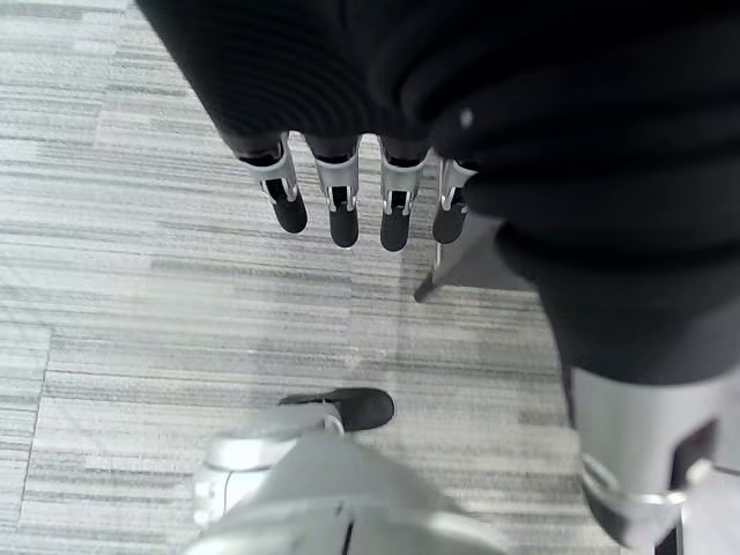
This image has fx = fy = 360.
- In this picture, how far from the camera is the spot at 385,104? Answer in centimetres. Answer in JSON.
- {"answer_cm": 7.6}
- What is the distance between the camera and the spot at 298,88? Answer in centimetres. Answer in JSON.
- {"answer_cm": 7.5}
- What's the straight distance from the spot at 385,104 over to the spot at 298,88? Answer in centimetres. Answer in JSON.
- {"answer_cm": 1.8}
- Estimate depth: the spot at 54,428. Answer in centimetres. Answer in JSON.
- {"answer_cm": 53.3}
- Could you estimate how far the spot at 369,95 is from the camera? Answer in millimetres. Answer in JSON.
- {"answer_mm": 76}
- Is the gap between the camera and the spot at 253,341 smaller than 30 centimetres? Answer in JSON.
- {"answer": false}
